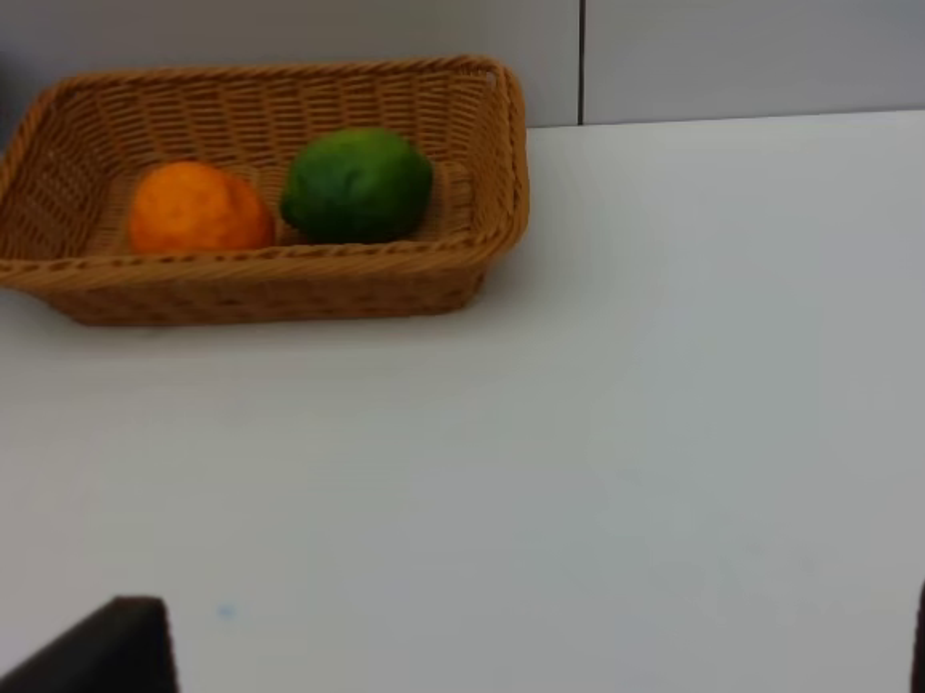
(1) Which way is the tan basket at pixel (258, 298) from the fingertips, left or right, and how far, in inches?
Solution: Left 5.1 inches.
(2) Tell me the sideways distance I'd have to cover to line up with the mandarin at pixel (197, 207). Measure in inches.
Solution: Left 6.1 inches.
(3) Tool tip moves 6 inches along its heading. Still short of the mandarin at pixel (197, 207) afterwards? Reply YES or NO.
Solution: YES.
